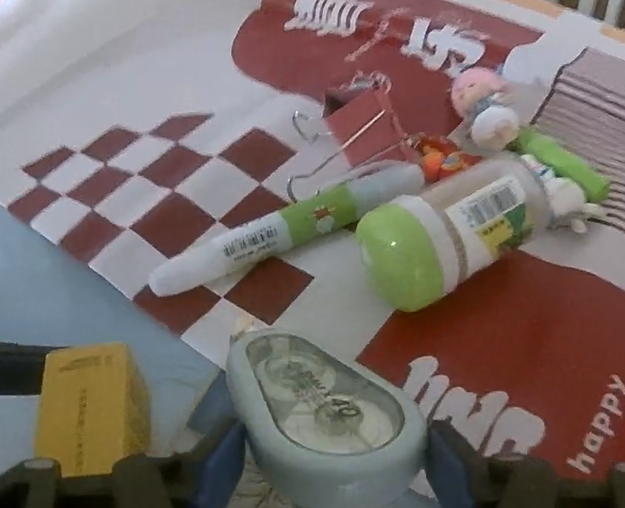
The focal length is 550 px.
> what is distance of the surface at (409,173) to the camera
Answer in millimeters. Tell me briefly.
Close to 281 mm.
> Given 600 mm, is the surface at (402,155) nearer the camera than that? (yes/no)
yes
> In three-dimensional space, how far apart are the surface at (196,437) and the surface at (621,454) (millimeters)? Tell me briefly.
~171 mm
